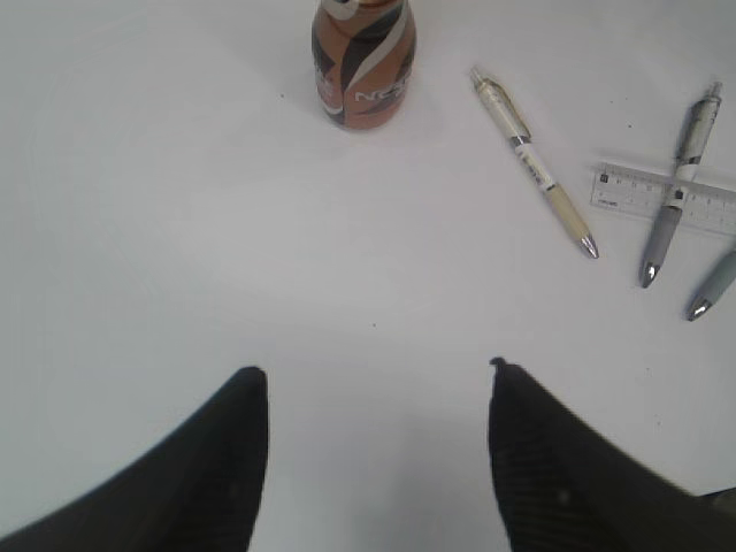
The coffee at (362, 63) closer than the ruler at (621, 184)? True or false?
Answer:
True
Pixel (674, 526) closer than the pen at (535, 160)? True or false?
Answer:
True
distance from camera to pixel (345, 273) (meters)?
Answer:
0.366 m
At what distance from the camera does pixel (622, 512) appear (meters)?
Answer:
0.069 m
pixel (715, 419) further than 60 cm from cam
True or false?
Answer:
False
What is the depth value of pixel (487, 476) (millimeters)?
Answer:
357 mm
